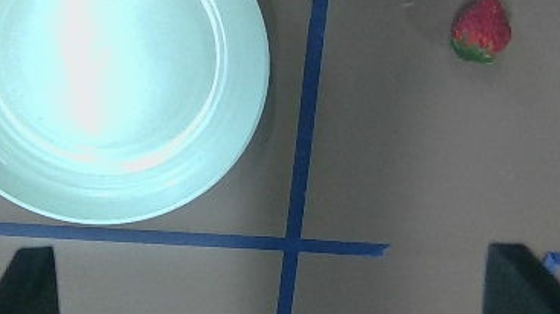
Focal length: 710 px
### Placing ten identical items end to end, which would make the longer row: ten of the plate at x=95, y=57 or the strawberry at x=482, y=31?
The plate

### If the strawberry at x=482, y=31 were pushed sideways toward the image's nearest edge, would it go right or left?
Right

